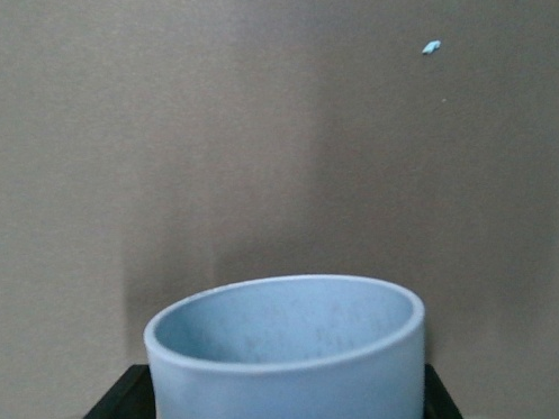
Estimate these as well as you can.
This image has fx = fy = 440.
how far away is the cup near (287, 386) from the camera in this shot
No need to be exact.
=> Approximately 9cm
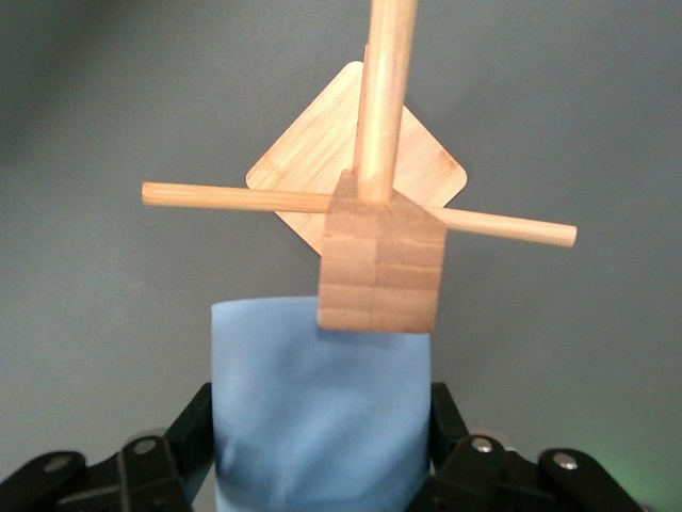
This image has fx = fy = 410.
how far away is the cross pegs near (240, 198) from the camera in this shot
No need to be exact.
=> Approximately 18cm
